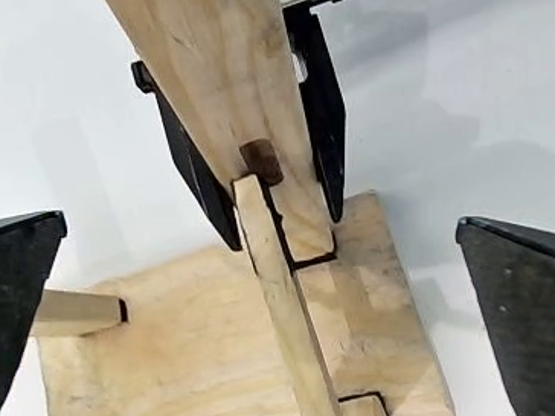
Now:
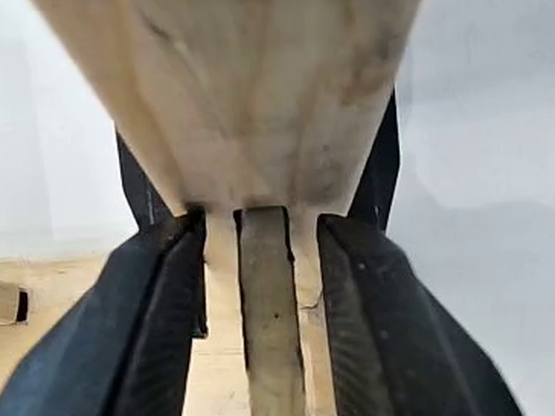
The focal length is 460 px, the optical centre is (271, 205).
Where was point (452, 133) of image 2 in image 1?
[426, 98]
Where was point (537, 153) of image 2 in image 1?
[501, 96]
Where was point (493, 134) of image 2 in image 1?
[461, 90]
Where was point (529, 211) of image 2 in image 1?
[505, 146]
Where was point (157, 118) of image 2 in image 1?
moved
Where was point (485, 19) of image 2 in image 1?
out of view
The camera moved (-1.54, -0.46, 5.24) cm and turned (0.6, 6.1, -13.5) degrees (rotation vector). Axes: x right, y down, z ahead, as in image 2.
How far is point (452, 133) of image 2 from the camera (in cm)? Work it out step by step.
Same point in image 1: (426, 98)
Lens distortion: small
Without the rotation = (426, 98) rotated by (-0.6, -6.1, 13.5) degrees = (393, 138)
Shift in x = 393 - 452 = -59 px
Pixels from centre = 393 - 271 = 122 px
Depth = (focal length * move right - pixels from centre * move ahead) / shift = (460 * (-1.54) - 122 * 5.24) / (-59) = (-708.4 - 639.28) / (-59) = -1347.68 / (-59) = 22.8 cm
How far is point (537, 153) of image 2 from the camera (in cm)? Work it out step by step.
Same point in image 1: (501, 96)
Lens distortion: small
Without the rotation = (501, 96) rotated by (-0.6, -6.1, 13.5) degrees = (460, 154)
Shift in x = 460 - 537 = -77 px
Pixels from centre = 460 - 271 = 189 px
Depth = (focal length * move right - pixels from centre * move ahead) / shift = (460 * (-1.54) - 189 * 5.24) / (-77) = (-708.4 - 990.36) / (-77) = -1698.76 / (-77) = 22.1 cm
